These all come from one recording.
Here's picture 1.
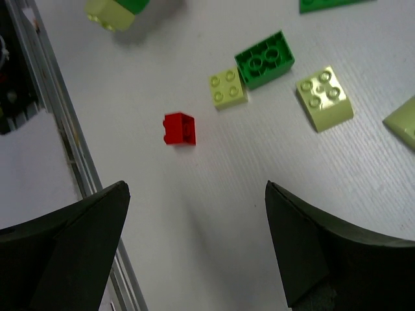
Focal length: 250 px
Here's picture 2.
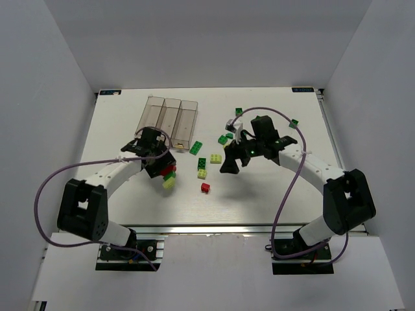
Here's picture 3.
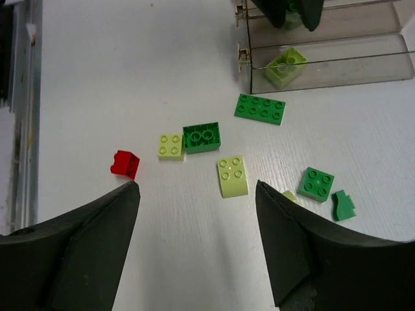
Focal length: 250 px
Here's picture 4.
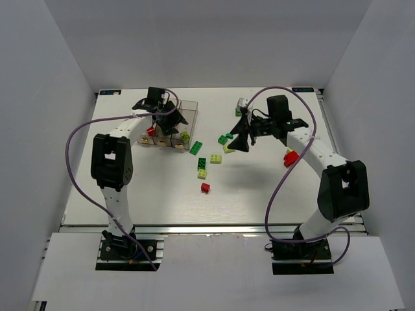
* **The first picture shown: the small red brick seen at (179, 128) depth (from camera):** 0.254 metres
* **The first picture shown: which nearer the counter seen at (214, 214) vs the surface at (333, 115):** the surface at (333, 115)
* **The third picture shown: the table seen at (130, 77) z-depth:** 0.400 metres
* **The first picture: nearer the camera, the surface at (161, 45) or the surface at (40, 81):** the surface at (161, 45)
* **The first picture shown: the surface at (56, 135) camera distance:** 0.365 metres
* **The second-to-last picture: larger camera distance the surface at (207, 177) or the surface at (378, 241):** the surface at (207, 177)
